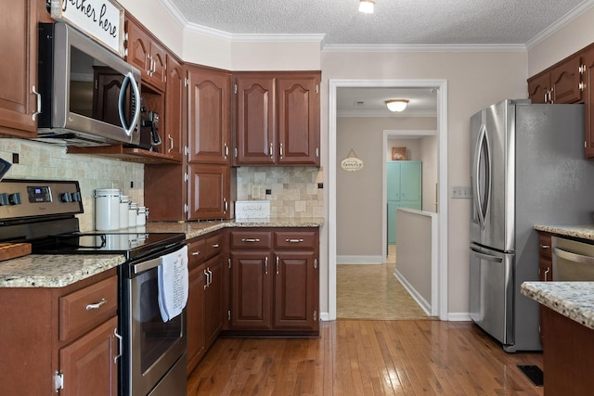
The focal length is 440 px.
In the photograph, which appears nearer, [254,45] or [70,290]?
[70,290]

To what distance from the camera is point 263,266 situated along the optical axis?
340 centimetres

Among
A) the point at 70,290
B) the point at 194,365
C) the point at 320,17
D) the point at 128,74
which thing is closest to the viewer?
the point at 70,290

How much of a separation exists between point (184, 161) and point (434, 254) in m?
2.37

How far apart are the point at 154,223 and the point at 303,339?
56.8 inches

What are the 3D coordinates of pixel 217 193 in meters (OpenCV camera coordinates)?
(-0.65, -0.04, 3.59)

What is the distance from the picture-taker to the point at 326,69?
398 cm

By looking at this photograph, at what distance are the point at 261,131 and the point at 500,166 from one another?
73.5 inches

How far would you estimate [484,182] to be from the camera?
3.45 m

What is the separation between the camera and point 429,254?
428 cm

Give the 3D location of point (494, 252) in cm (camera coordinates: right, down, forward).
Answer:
(150, 42, 334)

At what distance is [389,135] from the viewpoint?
730 cm

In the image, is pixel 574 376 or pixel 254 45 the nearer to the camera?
pixel 574 376

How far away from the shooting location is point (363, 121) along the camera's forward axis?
23.5 ft

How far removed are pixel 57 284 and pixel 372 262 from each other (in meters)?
6.20

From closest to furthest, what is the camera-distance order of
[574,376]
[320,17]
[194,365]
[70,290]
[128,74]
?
[574,376], [70,290], [128,74], [194,365], [320,17]

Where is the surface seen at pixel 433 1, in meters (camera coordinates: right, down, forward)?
(0.95, -1.36, 3.04)

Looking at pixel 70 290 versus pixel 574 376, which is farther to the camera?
pixel 70 290

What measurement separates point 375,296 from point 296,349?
1.82 metres

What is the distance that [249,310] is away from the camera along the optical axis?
3.40 meters

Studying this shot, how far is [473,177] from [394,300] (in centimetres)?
166

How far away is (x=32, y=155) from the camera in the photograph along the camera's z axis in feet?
6.86

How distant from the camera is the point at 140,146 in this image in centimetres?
253
